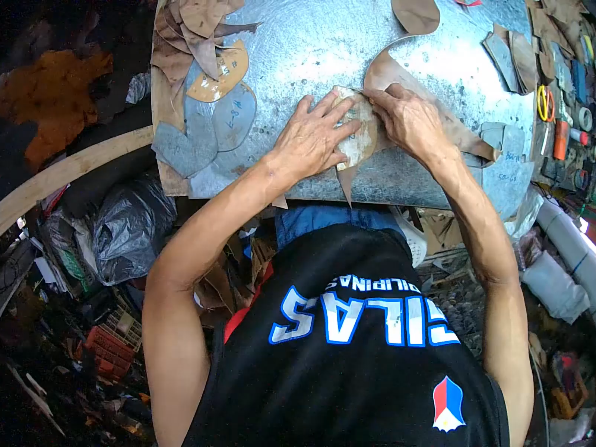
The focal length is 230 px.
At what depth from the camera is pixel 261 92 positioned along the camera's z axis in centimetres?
34.1

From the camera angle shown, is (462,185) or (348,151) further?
(348,151)

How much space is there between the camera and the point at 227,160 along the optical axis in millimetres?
401

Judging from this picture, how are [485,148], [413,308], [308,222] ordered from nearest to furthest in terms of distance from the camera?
[413,308]
[485,148]
[308,222]

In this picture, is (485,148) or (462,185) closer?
(462,185)

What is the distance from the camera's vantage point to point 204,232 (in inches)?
10.67

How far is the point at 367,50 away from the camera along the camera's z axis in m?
0.288

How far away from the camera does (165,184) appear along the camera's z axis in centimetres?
43.1

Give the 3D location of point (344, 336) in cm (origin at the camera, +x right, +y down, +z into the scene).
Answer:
(4.7, 11.8, 21.5)

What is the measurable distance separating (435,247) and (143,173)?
190.2 cm

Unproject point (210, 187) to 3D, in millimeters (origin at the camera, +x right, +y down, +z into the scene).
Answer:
(-172, -70, 423)

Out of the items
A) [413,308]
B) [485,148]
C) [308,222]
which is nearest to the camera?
[413,308]

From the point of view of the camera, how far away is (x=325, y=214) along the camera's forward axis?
1.680ft

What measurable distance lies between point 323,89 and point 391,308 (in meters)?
0.342

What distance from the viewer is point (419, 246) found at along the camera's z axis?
80.9 centimetres

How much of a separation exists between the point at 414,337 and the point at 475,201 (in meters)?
0.194

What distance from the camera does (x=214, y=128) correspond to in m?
0.364

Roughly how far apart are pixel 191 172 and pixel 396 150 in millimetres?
383

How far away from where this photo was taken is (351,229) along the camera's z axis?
0.422m

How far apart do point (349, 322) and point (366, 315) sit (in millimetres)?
22

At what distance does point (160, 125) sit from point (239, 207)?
0.281m

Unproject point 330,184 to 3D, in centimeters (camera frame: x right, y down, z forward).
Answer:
(5.9, -7.1, 41.0)
